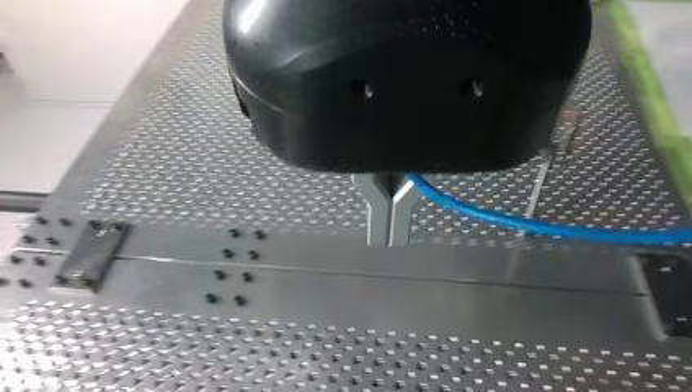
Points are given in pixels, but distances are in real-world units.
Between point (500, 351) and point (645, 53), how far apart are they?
2.083 feet

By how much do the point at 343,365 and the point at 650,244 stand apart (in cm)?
36.5

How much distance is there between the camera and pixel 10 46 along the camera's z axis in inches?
70.30

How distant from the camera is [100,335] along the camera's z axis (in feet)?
1.635

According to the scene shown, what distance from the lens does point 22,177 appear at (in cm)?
165.2

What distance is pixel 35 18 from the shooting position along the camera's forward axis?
1.697m

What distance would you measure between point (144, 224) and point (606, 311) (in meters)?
0.520

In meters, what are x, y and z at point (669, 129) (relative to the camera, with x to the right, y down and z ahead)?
(0.439, -0.113, 0.686)

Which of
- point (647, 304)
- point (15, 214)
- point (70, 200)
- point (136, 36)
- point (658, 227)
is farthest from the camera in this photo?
point (136, 36)

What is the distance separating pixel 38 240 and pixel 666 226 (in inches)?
28.69

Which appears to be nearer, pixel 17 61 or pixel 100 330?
pixel 100 330

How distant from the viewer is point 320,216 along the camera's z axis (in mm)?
599

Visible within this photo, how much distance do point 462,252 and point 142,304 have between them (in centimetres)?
34.8

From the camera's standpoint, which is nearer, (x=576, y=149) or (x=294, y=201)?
(x=294, y=201)

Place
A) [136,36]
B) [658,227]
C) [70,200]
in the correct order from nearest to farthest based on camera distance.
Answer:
[658,227] < [70,200] < [136,36]

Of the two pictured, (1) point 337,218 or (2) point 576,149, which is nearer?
(1) point 337,218

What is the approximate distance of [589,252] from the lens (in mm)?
547

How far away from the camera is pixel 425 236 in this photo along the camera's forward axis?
0.571 meters

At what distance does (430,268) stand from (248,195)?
0.247 meters

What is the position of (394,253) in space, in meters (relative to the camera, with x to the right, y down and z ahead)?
(0.048, 0.048, 0.554)

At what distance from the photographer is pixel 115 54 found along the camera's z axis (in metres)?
1.782

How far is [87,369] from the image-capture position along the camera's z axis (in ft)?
1.551

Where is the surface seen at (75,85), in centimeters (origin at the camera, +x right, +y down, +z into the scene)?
(-104.8, -47.7, 189.1)
